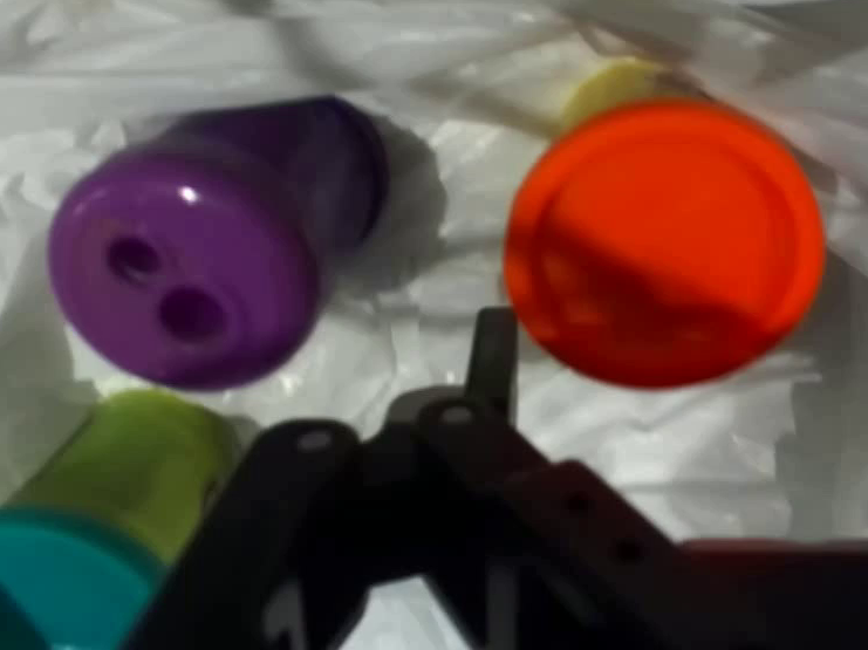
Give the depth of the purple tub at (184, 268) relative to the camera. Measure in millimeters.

Maybe 139 millimeters.

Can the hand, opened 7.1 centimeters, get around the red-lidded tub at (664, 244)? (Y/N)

Y

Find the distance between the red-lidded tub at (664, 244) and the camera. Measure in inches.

5 inches.

